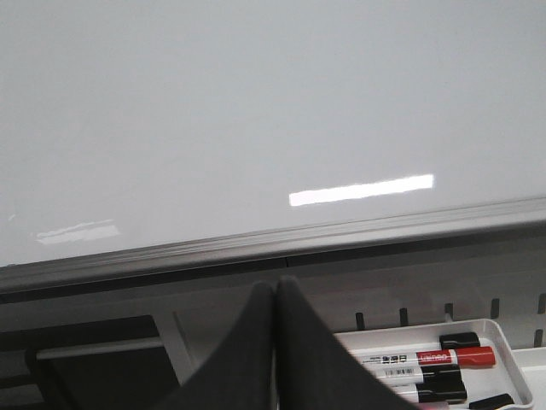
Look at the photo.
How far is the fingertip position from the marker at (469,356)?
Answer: Approx. 31.7 centimetres
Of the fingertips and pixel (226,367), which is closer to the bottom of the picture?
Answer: Pixel (226,367)
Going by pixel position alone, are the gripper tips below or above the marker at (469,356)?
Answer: Above
